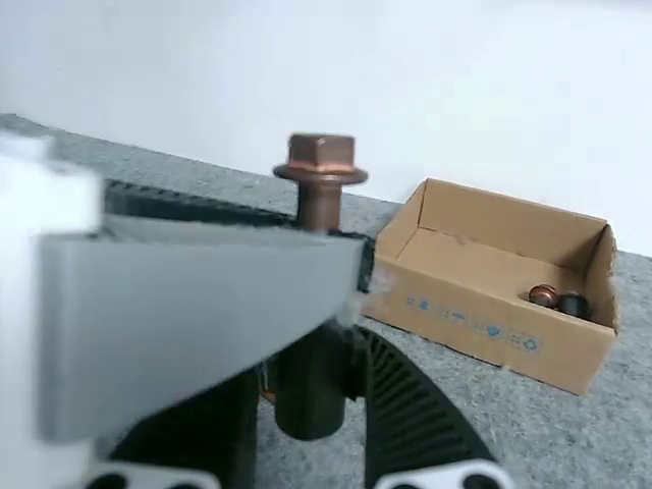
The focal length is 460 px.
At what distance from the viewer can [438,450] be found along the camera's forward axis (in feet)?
0.271

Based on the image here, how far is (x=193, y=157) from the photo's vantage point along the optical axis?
1.877 feet

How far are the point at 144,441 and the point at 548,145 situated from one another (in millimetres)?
422

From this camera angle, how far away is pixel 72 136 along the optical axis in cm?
62.6

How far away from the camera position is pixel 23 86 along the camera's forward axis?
2.061 ft

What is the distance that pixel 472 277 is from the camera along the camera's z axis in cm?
37.7

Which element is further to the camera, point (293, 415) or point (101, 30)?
point (101, 30)

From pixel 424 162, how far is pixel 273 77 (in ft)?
0.595

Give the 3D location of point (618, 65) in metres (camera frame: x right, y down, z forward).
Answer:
(0.225, -0.144, 0.369)

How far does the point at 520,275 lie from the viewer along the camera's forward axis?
1.259 ft

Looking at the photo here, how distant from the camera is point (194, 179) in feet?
1.713

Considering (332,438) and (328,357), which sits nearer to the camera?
(328,357)

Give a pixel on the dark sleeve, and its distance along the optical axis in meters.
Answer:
[308,391], 0.113 meters

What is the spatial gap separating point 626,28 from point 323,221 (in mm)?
377

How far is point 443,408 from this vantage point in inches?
3.65

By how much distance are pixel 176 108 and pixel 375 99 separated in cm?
24.8

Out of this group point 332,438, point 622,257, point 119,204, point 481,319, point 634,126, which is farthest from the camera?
point 622,257

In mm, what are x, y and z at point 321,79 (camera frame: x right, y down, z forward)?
(-17, -167, 466)
